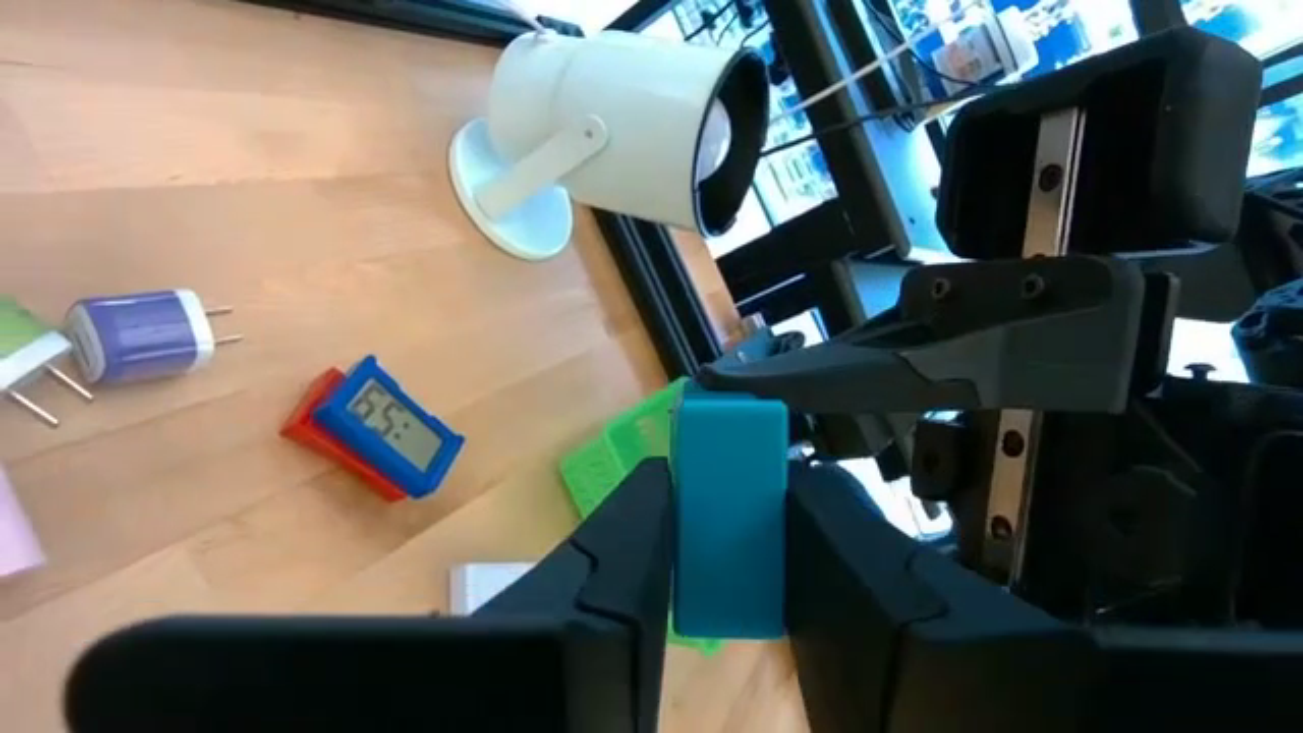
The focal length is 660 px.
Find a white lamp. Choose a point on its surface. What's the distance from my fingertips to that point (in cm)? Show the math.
Where the fingertips would meet: at (718, 488), depth ≈ 11.0 cm
White lamp: at (626, 123), depth ≈ 35.9 cm
Ahead = object depth − fingertip depth = 35.9 − 11.0 = 24.9 cm
Right of the fingertips ≈ -2.7 cm
Down from the fingertips ≈ -15.5 cm
Distance = √(ahead² + right² + down²) = √(24.9² + (-2.7)² + (-15.5)²) = 29.5 cm
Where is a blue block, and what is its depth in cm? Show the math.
Location: (729, 426)
Opposite edges: (728, 396), (728, 636)
Size in the image = 636 − 396 = 240 px
Real size ≈ 3.4 cm
Distance from the camera = focal length × real size / size in the image = 660 × 3.4 / 240 = 9.3 cm
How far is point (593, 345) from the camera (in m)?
0.49
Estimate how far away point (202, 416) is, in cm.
26.6
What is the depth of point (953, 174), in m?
0.17
